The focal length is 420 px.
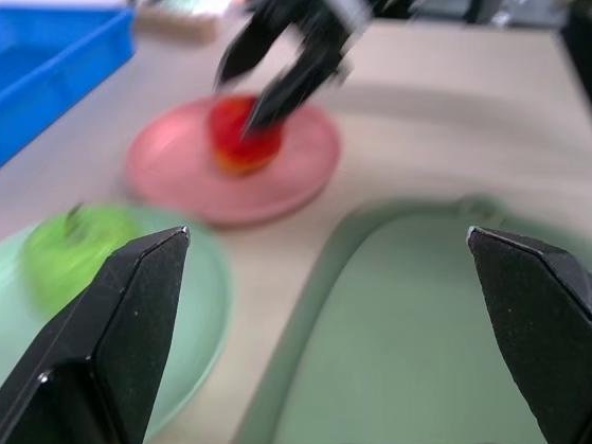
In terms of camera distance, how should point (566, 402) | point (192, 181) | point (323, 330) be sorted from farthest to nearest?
point (192, 181)
point (323, 330)
point (566, 402)

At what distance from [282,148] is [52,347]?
0.352 m

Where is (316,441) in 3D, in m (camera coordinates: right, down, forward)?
(0.010, 0.109, 0.207)

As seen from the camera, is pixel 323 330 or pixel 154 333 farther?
pixel 323 330

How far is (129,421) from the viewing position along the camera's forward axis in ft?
0.222

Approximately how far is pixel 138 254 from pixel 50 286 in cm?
17.5

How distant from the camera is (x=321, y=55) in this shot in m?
0.277

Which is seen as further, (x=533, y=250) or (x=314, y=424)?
(x=314, y=424)

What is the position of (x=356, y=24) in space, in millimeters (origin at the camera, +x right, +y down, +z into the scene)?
(40, -130, 275)

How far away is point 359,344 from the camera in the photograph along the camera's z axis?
0.801ft

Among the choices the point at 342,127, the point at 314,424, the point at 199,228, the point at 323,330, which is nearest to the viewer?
the point at 314,424

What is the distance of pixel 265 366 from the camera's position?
0.239 meters

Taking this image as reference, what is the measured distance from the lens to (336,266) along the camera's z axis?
0.291m

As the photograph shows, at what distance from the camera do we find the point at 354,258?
0.964 ft

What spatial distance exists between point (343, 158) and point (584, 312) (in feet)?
1.100

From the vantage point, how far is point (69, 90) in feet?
1.564

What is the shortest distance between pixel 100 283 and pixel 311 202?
0.919ft

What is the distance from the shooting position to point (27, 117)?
0.423m

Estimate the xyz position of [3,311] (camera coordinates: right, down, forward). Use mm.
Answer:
(-189, 58, 268)

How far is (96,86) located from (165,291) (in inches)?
21.12

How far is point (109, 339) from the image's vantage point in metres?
0.062

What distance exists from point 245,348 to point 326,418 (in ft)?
0.204

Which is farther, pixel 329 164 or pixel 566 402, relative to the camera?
pixel 329 164
